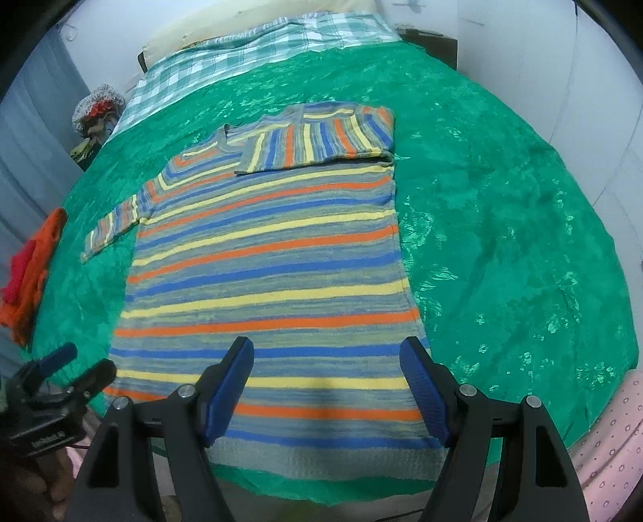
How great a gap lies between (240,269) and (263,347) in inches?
3.57

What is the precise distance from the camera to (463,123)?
11.93 inches

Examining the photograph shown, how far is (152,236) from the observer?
31.6 centimetres

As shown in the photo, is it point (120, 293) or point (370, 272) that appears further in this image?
point (120, 293)

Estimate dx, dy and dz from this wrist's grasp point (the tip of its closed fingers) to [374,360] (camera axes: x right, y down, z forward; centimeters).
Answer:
(3.9, 3.3, 6.2)

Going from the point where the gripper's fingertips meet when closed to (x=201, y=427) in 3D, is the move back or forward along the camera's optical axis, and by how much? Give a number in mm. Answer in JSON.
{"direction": "back", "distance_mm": 68}

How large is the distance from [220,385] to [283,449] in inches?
5.37

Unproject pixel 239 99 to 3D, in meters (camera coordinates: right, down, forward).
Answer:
(-0.239, -0.490, 0.533)

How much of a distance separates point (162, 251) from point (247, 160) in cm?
19.1

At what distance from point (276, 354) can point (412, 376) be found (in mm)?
137

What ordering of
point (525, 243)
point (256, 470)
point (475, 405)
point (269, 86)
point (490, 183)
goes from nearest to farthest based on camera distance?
1. point (475, 405)
2. point (256, 470)
3. point (525, 243)
4. point (490, 183)
5. point (269, 86)

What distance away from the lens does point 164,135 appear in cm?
54.9

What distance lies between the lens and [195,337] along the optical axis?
0.23 metres

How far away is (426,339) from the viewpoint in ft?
0.62

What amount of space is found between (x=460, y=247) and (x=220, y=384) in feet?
0.76

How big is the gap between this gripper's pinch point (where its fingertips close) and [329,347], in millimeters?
77

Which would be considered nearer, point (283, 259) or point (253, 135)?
point (283, 259)

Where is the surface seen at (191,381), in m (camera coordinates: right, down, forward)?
(-0.134, 0.106, 0.205)

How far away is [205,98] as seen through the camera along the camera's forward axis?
66.0 cm

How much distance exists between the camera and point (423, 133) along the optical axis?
0.31 meters

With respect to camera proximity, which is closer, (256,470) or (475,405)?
(475,405)

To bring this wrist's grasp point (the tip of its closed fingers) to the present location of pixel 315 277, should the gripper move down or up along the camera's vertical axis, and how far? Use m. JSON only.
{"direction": "up", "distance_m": 0.035}

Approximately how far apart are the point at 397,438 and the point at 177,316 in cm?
25.3

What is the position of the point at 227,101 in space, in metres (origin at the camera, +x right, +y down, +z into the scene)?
(-0.286, -0.508, 0.551)

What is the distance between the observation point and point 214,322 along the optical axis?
0.23 m

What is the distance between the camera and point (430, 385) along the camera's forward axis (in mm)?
80

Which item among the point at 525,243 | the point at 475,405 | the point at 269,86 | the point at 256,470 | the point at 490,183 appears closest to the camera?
the point at 475,405
